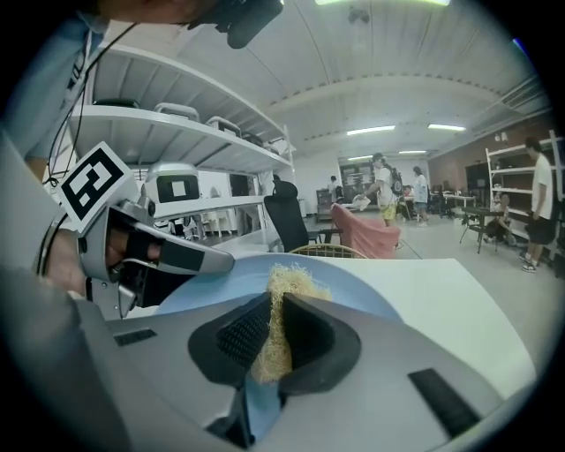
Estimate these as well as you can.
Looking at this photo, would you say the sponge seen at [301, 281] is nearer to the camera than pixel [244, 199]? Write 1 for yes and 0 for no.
1
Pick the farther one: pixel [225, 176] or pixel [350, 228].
Pixel [225, 176].
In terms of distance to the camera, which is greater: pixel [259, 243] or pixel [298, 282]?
Pixel [259, 243].
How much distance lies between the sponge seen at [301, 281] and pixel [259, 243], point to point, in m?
1.14 metres.
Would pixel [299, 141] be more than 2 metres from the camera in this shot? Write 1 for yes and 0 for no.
1
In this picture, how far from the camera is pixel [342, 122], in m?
2.73 metres.
